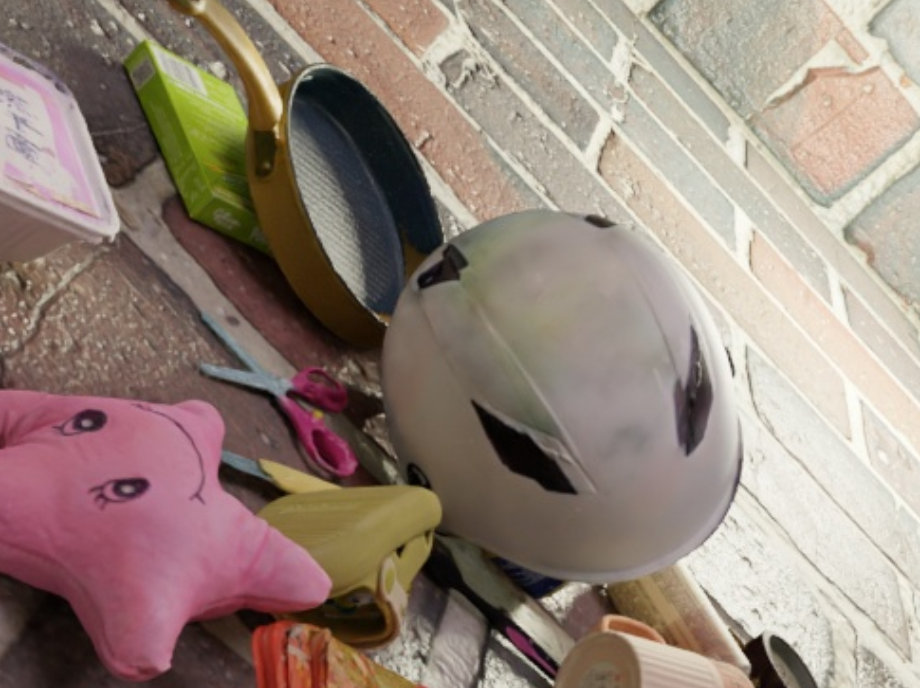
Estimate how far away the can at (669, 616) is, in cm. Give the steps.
Edges: (605, 586), (748, 670)
Actual size across the line of sight ≈ 11.7 cm
Size in pixels = sqrt((748 - 605)^2 + (670 - 586)^2) = 166 px
Focal length ≈ 1740 px
Depth = focal length * actual size / size in pixels = 1740 * 11.7 / 166 = 122.6 cm
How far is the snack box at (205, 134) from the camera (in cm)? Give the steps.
Edges: (169, 51), (256, 251)
Actual size across the line of sight ≈ 14.7 cm
Size in pixels = sqrt((256 - 169)^2 + (251 - 51)^2) = 218 px
Depth = focal length * actual size / size in pixels = 1740 * 14.7 / 218 = 117.3 cm
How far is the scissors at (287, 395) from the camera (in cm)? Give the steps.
Edges: (201, 312), (353, 476)
Actual size across the line of sight ≈ 13.5 cm
Size in pixels = sqrt((353 - 201)^2 + (476 - 312)^2) = 224 px
Depth = focal length * actual size / size in pixels = 1740 * 13.5 / 224 = 104.9 cm
